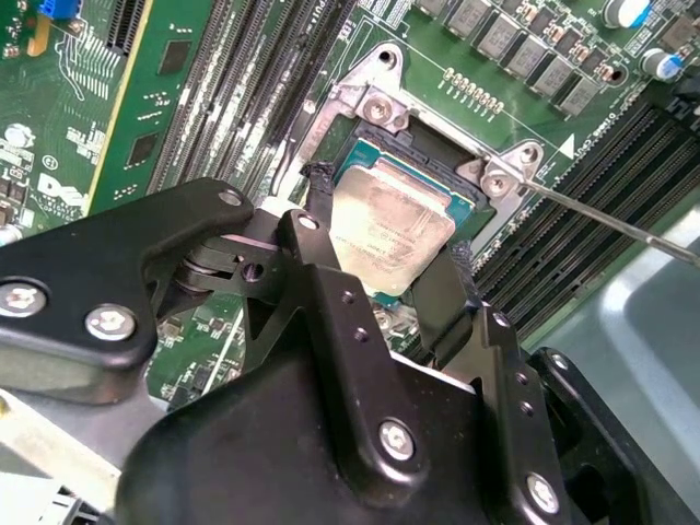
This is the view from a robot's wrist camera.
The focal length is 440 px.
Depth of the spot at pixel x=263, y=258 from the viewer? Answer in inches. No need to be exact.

~4 inches

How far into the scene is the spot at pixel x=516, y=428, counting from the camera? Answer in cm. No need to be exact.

~8 centimetres

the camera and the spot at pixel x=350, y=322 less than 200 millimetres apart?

yep

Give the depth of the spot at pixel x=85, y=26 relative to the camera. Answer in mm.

~126 millimetres

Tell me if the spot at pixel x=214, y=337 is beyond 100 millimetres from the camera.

yep

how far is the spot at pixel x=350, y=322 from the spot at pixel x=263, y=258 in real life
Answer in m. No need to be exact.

~0.03 metres

